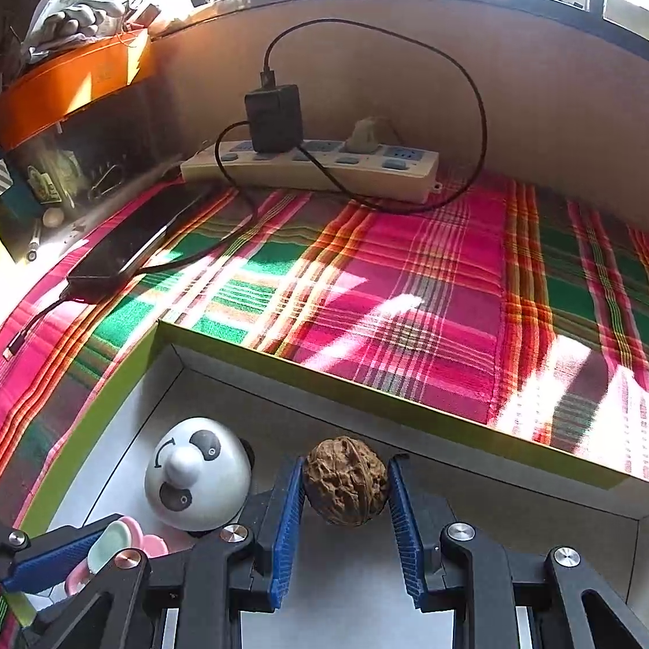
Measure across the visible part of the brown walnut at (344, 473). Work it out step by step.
Actual size: about 2.9 cm
Edge pixels: (340, 437), (351, 527)
Apparent size = sqrt((351 - 340)^2 + (527 - 437)^2) = 91 px
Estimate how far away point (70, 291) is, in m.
0.222
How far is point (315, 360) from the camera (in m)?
0.171
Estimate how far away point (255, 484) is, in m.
0.135
